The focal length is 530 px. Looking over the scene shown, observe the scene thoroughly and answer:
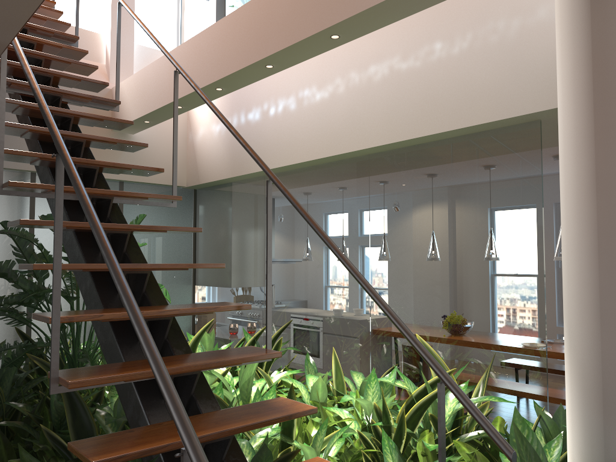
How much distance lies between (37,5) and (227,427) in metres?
1.37

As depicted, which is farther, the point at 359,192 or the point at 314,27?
the point at 359,192

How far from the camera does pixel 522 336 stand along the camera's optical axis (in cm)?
281

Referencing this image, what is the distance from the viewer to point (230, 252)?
4939 millimetres

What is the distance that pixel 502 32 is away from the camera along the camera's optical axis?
9.21ft

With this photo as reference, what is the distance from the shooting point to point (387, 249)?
3.52m

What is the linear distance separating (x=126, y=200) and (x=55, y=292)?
1040mm

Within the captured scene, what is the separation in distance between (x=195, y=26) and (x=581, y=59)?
609cm

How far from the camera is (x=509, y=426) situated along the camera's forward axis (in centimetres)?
285

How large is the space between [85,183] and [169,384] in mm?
1965

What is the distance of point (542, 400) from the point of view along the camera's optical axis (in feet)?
8.93

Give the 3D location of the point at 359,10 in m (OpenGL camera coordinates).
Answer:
(0.24, 1.05, -2.54)

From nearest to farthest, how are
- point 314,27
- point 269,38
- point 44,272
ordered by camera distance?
point 314,27 → point 269,38 → point 44,272

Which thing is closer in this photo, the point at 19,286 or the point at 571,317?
the point at 571,317

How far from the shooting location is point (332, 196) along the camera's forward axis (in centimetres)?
394

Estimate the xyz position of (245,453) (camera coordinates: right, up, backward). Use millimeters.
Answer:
(-243, -870, -2083)

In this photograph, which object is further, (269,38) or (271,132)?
(271,132)

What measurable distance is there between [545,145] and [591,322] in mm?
2040

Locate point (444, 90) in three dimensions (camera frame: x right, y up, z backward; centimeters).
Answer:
(78, 81, -306)

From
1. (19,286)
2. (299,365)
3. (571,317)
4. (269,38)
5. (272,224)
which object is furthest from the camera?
(272,224)

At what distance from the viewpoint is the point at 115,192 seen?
7.96 ft

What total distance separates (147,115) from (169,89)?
17.5 inches

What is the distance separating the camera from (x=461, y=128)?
9.76 feet
